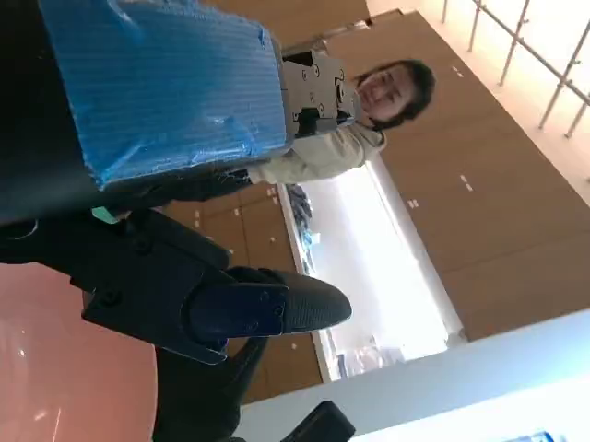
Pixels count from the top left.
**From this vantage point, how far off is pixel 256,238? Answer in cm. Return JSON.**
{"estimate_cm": 216.1}

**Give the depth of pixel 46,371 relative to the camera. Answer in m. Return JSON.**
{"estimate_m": 0.302}

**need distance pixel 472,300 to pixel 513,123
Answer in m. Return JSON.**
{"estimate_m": 1.180}

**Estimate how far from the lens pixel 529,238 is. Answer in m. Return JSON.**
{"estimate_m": 1.767}

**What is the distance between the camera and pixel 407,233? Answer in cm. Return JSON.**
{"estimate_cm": 201.4}

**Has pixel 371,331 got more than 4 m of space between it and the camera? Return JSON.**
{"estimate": false}

